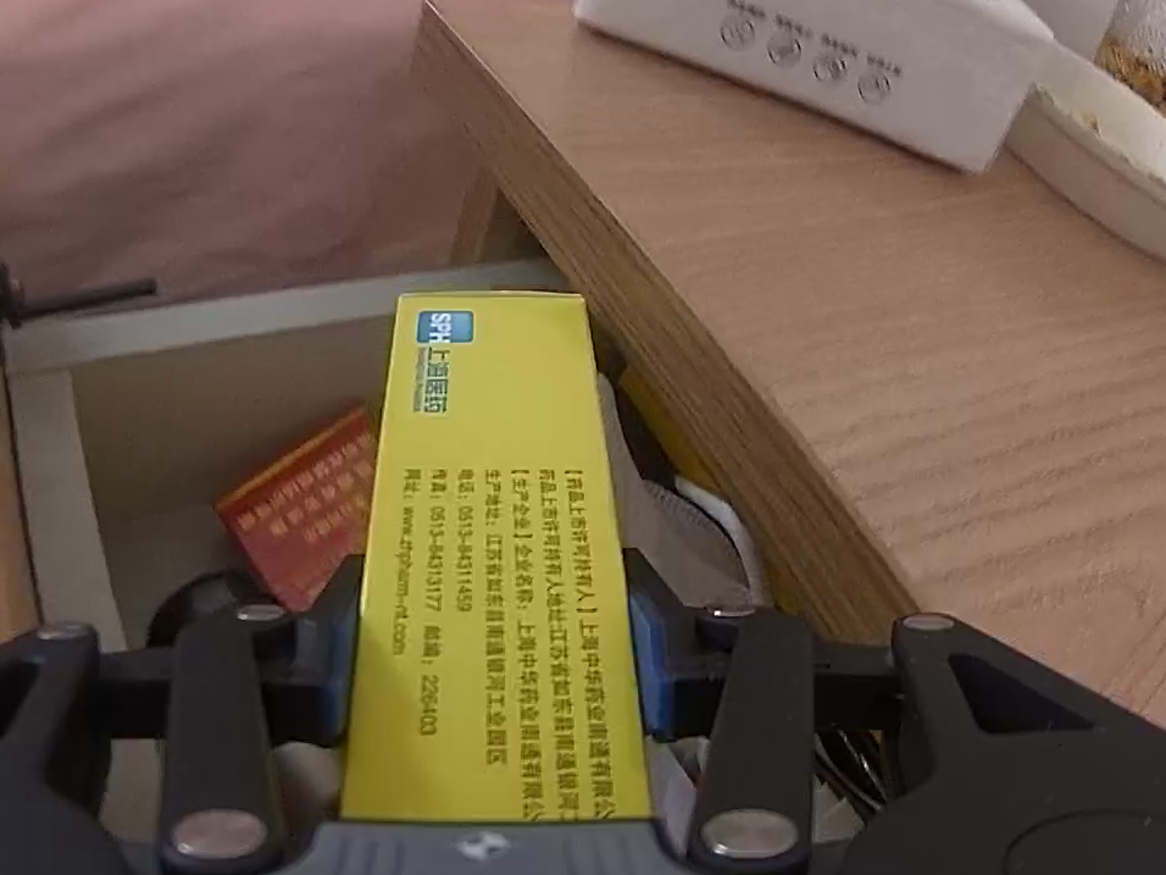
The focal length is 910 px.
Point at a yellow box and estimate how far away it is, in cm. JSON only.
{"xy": [495, 705], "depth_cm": 10.3}
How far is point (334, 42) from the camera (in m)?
0.340
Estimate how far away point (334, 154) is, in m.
0.365
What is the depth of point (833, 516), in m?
0.142
